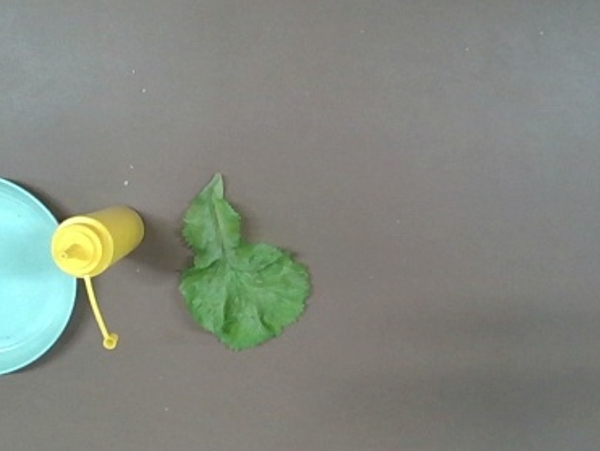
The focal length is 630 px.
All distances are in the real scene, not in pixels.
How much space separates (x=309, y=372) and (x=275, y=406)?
50 millimetres

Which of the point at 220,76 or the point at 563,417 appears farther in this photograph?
the point at 563,417

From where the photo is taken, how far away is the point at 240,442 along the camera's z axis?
642 mm

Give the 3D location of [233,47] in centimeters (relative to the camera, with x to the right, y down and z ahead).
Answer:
(-6.3, -16.8, 59.6)

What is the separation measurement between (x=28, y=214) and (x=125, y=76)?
16.1 centimetres

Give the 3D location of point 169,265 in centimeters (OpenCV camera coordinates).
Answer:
(-13.0, 4.0, 61.7)

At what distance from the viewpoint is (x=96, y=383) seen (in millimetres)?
626

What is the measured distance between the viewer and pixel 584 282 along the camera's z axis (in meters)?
0.644

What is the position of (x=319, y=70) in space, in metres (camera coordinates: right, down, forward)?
(0.018, -0.148, 0.604)

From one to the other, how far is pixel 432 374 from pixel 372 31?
347mm

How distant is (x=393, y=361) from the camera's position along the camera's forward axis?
64.1cm

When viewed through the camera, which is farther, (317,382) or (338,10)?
(317,382)

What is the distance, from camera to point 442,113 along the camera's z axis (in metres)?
0.616

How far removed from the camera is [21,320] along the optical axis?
606mm

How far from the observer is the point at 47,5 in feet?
1.906

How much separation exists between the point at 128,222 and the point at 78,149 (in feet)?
0.323

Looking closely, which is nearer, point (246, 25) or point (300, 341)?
point (246, 25)

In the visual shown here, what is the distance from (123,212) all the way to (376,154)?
247 mm

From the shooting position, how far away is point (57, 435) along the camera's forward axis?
24.80 inches

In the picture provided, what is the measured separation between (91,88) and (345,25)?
0.814ft

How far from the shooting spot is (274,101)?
0.605 meters
